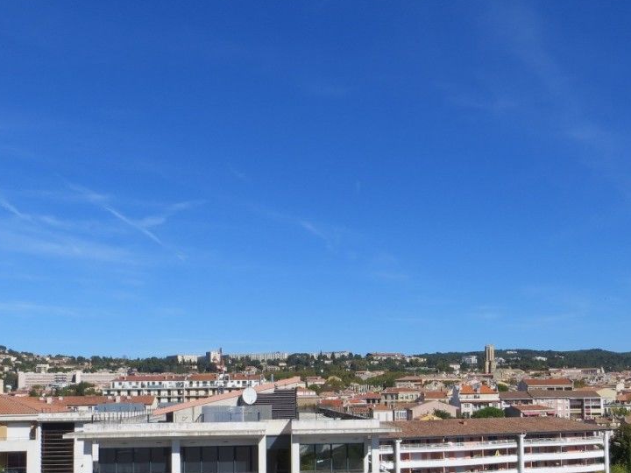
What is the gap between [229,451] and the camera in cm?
1717

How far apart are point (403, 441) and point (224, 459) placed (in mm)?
47808

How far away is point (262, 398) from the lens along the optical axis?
847 inches

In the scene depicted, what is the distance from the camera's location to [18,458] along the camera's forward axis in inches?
1080

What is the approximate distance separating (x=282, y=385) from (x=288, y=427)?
7.17 meters

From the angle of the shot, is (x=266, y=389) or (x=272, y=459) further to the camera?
(x=266, y=389)

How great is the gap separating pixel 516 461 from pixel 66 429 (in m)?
46.7

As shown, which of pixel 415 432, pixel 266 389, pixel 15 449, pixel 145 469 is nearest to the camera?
pixel 145 469

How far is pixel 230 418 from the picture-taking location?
61.6ft

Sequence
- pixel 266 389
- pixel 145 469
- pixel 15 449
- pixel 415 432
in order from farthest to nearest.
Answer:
pixel 415 432 → pixel 15 449 → pixel 266 389 → pixel 145 469

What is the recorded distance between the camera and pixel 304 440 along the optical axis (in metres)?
17.1

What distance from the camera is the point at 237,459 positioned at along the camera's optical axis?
17.2m

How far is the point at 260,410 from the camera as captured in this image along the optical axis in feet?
63.5

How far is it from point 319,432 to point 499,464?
52.4 meters

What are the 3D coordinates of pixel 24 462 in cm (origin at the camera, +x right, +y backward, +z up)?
(-945, -2738, -739)

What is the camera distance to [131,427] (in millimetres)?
16984

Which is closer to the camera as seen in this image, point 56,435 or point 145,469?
point 145,469

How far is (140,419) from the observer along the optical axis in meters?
20.0

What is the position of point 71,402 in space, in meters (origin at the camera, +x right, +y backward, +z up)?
(-21.61, -74.28, -14.81)

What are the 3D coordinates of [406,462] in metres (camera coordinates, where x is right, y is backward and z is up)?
(6.99, -62.62, -17.37)

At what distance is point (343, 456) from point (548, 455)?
54.2 metres

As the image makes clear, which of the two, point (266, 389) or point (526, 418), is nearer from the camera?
point (266, 389)

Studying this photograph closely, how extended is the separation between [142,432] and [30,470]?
12.4 metres
